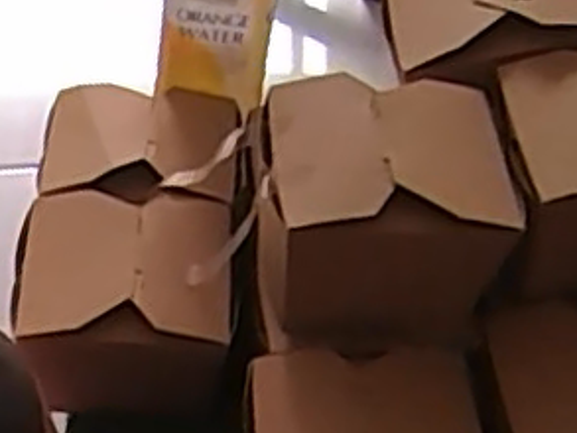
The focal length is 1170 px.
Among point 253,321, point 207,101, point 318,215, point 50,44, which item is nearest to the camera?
point 318,215

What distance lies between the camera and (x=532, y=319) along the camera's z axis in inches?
21.37

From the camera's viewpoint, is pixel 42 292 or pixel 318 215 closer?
pixel 318 215

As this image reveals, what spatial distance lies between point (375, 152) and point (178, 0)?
168mm

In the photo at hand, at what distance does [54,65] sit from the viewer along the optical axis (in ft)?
5.772

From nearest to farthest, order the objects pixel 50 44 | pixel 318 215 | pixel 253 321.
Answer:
pixel 318 215, pixel 253 321, pixel 50 44

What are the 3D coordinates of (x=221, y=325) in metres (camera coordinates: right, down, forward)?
(-0.031, 0.050, 0.530)

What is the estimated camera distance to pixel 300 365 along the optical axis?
51.0 cm

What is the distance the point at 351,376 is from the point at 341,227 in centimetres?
7.6

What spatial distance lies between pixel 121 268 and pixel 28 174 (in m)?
0.791

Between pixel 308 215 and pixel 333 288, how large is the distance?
5.4 centimetres

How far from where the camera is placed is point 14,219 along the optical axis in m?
1.288

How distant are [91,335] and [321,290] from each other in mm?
106

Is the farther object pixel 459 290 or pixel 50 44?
pixel 50 44

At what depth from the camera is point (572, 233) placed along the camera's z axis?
50.0 centimetres

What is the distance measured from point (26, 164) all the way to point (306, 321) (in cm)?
83.4

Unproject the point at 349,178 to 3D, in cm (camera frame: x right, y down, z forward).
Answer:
(2.4, -1.5, 46.7)

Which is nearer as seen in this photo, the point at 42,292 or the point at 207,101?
the point at 42,292

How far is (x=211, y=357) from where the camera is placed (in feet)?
1.718

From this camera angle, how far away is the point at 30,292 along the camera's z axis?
0.531m

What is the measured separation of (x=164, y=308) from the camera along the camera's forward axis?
0.529 meters

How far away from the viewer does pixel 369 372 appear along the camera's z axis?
503 millimetres

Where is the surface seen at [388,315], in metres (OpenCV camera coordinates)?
(0.044, 0.044, 0.519)
